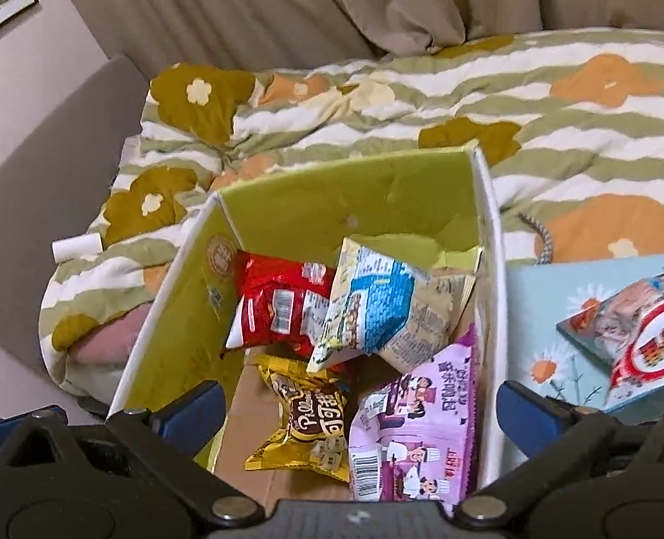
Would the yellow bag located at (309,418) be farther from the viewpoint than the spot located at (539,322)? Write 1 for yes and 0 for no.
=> 0
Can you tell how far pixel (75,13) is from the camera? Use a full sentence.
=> The estimated depth of pixel (75,13) from the camera is 47.4 inches.
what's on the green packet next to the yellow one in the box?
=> that packet is purple, not green, and it has cartoon people on it.
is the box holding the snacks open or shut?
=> it's open at the top, so you can see the packets inside.
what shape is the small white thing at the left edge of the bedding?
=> it looks like a short cylinder.
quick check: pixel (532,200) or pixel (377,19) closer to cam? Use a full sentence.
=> Pixel (532,200) and pixel (377,19) differ in depth, and the closer of them is pixel (532,200).
